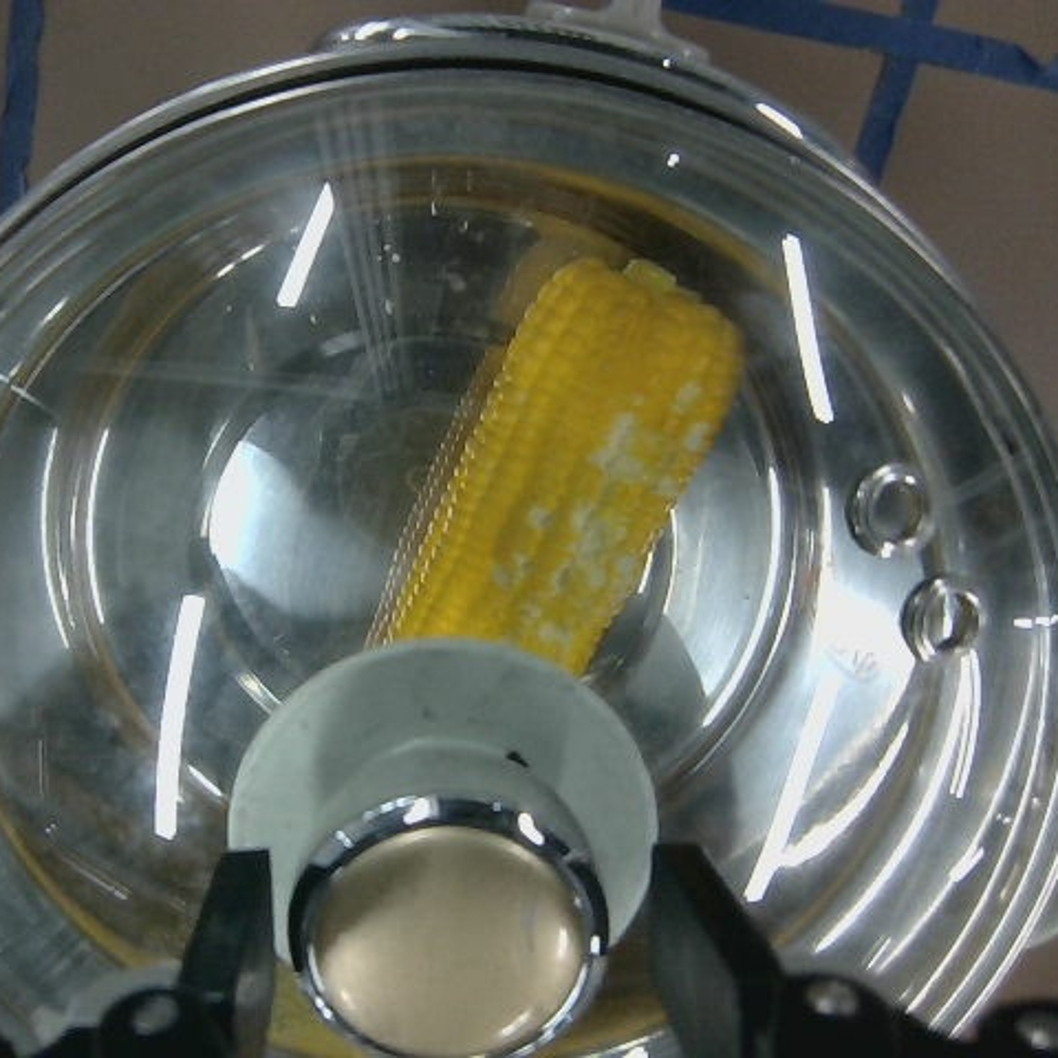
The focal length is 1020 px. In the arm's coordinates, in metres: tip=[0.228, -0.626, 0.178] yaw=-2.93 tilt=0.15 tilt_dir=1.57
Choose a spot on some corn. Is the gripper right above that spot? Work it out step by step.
Corn: at (591, 510)
Going straight down, the gripper lands at: (461, 905)
Gap right in the image ≈ 0.032 m
Gap up in the image ≈ 0.045 m
Image right, in the arm's axes = (cos(yaw), sin(yaw)) = (cos(-2.93), sin(-2.93)) = (-0.978, -0.210)
Image up, in the arm's axes = (-sin(yaw), cos(yaw)) = (0.210, -0.978)
Move = gap right × image right + gap up × image up = 0.032 × (-0.978, -0.210) + 0.045 × (0.210, -0.978) = (-0.022, -0.051) m
Goal = tip + move = (0.228, -0.626) + (-0.022, -0.051) = (0.206, -0.677) m
Length of the move = √((-0.022)² + (-0.051)²) = 0.056 m
Lined up (within 0.02 m)? 0.056 ≥ 0.02, so no
